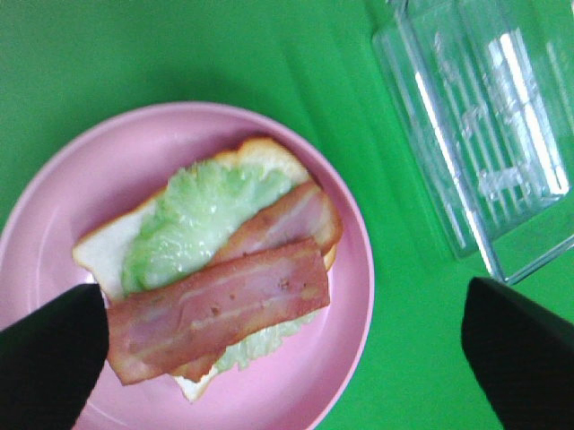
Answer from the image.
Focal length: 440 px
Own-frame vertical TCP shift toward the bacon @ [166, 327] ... down
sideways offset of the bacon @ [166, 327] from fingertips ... 63 mm left
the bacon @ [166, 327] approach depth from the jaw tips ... 101 mm
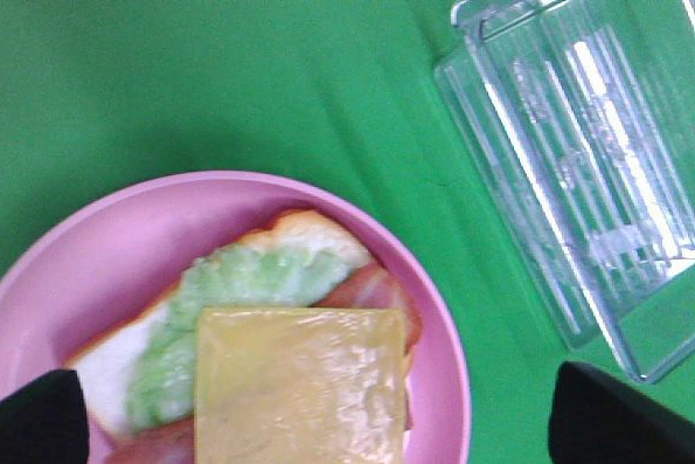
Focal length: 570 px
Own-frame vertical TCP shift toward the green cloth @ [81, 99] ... up
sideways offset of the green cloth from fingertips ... 99 mm left
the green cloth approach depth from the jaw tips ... 153 mm
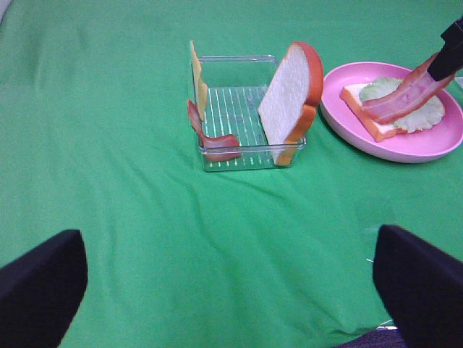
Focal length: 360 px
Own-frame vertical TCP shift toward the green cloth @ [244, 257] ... down
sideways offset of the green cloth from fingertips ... 19 mm right
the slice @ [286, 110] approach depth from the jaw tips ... 332 mm
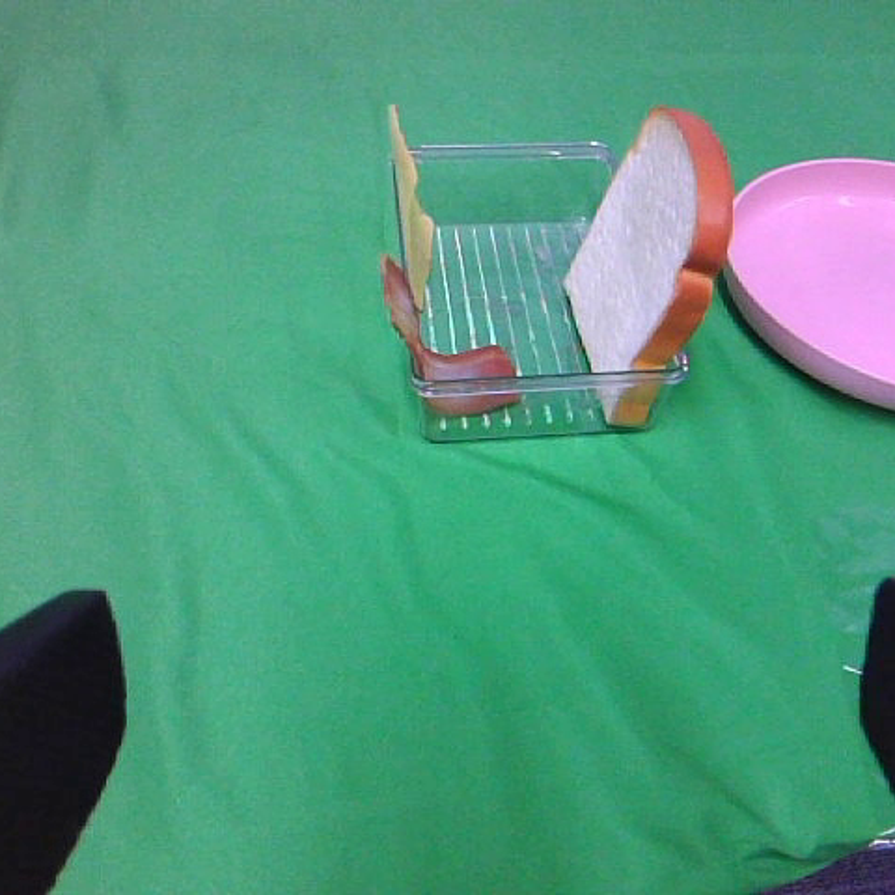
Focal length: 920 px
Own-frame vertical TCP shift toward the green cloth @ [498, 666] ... down
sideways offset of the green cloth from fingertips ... 6 mm right
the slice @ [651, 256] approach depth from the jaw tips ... 325 mm
